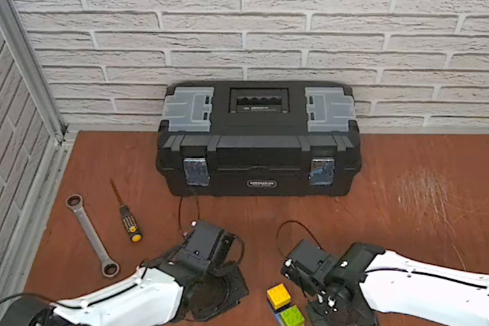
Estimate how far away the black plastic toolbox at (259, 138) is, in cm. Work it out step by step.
Physical size ≈ 24.3 cm
Edge pixels: (259, 81), (259, 196)
Size in the image = 196 − 81 = 115 px
Focal length ≈ 500 px
Depth = focal length × physical size / size in the image = 500 × 24.3 / 115 = 105.7 cm
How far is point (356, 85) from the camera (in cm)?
116.4
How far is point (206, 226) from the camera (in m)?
0.737
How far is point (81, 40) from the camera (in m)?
1.086
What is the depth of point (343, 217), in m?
1.073
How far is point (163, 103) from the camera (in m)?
1.032
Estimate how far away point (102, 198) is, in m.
1.099
